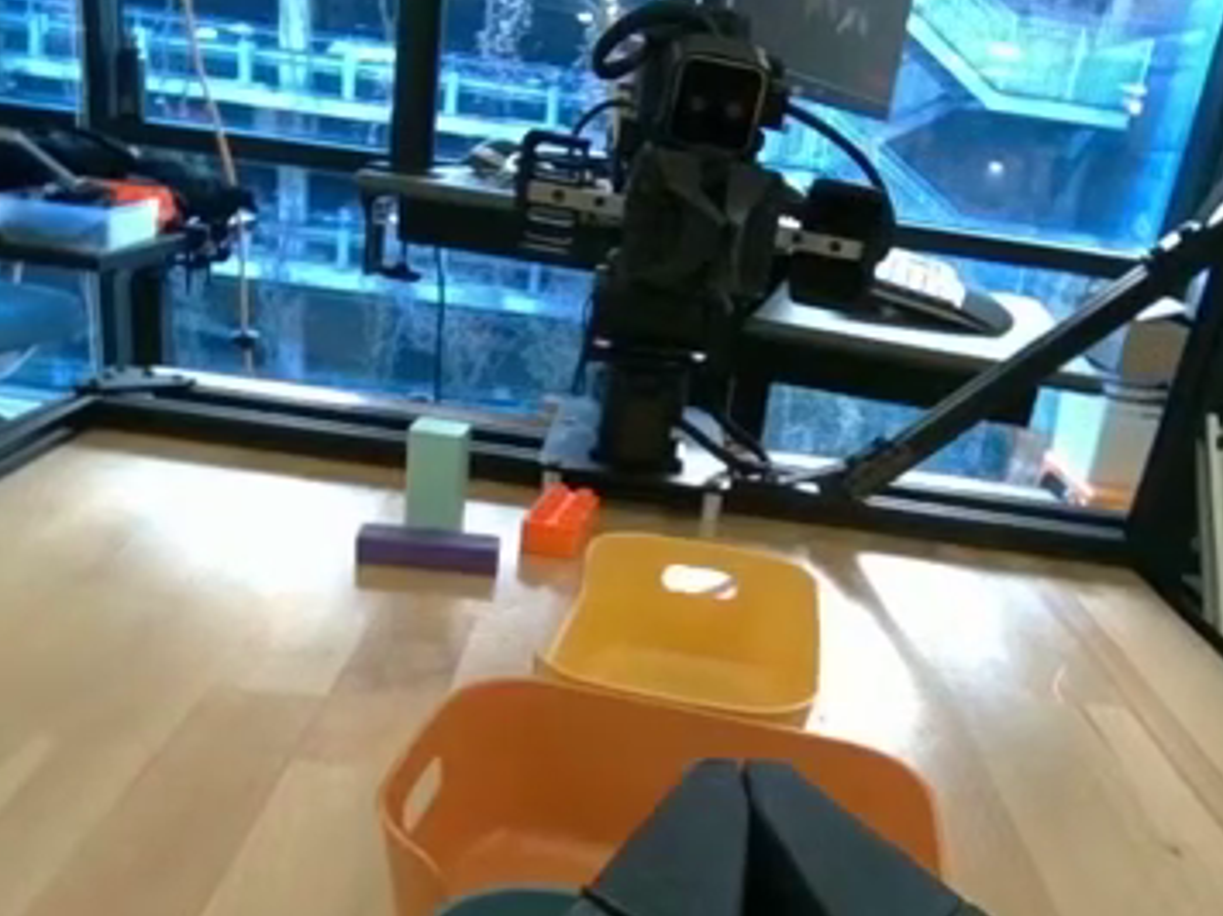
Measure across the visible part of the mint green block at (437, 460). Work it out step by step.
Real size: about 6.1 cm
Endpoints: (433, 528), (440, 418)
Size in the image = sqrt((440 - 433)^2 + (528 - 418)^2) = 110 px
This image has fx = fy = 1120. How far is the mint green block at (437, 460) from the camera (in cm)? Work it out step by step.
Depth = focal length * real size / size in the image = 1120 * 6.1 / 110 = 62.1 cm
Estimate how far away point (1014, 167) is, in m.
3.308
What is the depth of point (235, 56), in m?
3.216
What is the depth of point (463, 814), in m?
0.372
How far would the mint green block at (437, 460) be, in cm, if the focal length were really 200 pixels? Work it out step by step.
Depth = focal length * real size / size in the image = 200 * 6.1 / 110 = 11.1 cm
